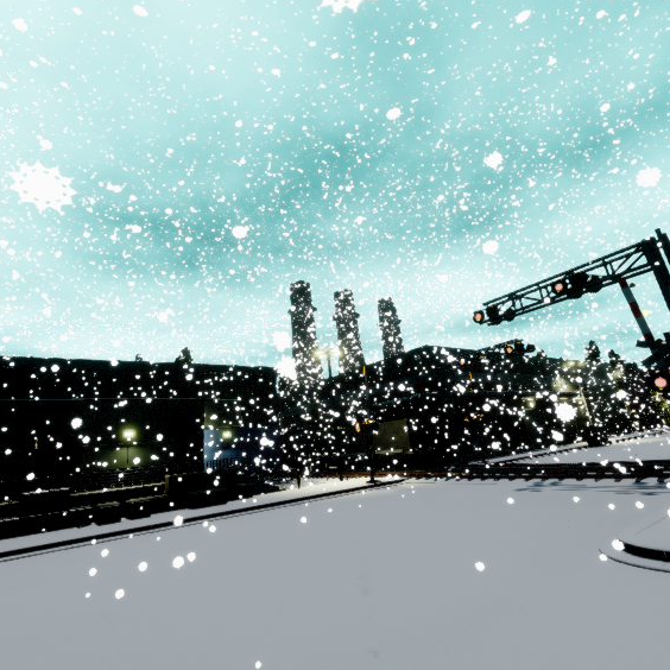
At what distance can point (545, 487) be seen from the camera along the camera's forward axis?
1826cm

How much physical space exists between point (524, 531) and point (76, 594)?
11.5 meters

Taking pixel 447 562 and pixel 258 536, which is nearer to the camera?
pixel 447 562

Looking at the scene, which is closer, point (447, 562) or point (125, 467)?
point (447, 562)

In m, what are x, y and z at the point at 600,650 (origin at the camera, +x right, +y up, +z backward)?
(3.28, -3.92, -5.00)

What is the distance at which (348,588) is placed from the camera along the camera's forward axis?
781 cm

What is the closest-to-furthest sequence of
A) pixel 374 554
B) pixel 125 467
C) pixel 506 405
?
pixel 374 554 → pixel 125 467 → pixel 506 405

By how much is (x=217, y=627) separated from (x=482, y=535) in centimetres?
754

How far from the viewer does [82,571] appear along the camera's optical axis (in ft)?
35.8

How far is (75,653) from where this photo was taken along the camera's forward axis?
19.8 feet

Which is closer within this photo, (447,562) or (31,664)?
(31,664)

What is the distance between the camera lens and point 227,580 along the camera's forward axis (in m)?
9.02

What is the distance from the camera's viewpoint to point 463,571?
818 centimetres

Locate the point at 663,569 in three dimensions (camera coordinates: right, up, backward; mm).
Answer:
(5924, -4250, -7282)

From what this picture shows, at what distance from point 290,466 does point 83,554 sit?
127 feet

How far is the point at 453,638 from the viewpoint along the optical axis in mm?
5563

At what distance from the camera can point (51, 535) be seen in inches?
644

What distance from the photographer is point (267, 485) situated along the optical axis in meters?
25.2

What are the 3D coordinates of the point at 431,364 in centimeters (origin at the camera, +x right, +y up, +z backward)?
(921, -284, -3705)

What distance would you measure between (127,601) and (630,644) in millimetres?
8924

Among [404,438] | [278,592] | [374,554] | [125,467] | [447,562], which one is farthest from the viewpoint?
[404,438]

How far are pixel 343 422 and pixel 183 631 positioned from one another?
4085 cm

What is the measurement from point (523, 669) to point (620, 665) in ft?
3.54
